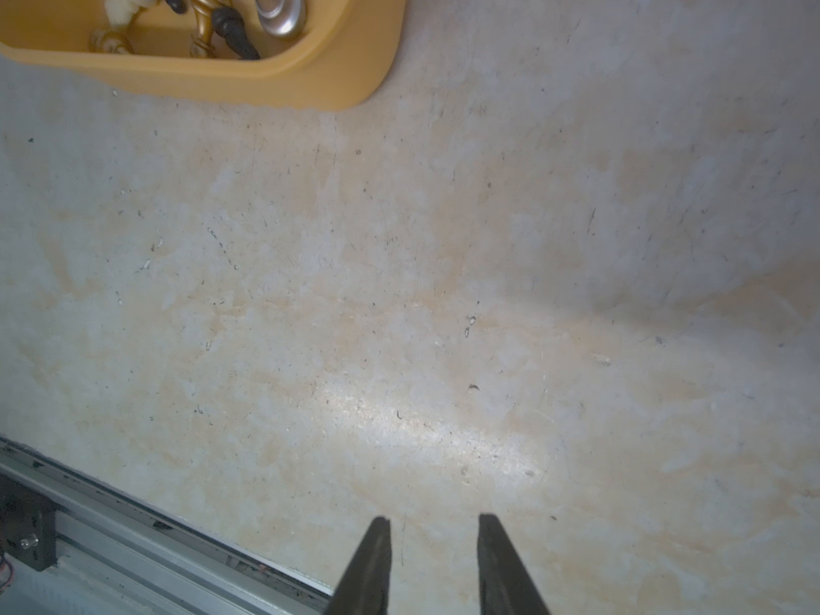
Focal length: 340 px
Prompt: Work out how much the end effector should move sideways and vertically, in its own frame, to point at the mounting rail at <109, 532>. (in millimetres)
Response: 302 millimetres to the left / 214 millimetres down.

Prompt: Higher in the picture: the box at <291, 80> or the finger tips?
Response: The box at <291, 80>.

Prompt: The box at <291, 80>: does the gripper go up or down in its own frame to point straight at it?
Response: Up.

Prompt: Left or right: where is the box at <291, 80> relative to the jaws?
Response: Left.

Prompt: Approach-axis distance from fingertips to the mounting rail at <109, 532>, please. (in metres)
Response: 0.137 metres.

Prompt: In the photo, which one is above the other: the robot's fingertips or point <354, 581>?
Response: The robot's fingertips.

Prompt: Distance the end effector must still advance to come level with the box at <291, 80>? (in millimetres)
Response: 116 millimetres.

